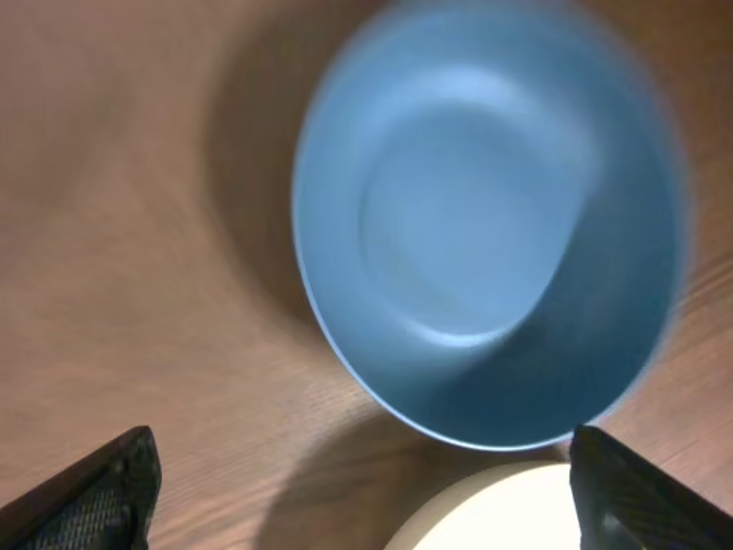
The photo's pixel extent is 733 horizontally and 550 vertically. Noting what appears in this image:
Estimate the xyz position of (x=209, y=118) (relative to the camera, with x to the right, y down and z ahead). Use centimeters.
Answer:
(-7.4, -7.4, 23.0)

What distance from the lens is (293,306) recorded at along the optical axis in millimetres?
238

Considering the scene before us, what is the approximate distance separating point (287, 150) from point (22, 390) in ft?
0.511

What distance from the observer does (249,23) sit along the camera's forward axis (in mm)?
239

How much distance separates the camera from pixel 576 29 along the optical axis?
9.60 inches

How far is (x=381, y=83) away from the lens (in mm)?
239

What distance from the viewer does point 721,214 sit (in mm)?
338

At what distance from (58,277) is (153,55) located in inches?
4.26

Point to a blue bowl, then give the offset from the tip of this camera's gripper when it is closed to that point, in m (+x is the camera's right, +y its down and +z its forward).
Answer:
(489, 229), offset (0.071, -0.059, 0.181)

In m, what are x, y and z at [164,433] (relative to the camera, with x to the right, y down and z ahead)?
(-0.090, 0.070, 0.216)

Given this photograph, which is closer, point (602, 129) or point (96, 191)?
point (96, 191)

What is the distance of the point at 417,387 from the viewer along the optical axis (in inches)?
9.44

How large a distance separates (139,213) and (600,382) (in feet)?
0.763

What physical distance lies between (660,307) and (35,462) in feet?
0.969

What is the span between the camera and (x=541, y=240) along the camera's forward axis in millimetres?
287

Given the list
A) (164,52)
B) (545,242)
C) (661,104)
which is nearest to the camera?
(164,52)

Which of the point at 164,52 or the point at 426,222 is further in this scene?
the point at 426,222

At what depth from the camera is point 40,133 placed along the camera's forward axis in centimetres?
20.6
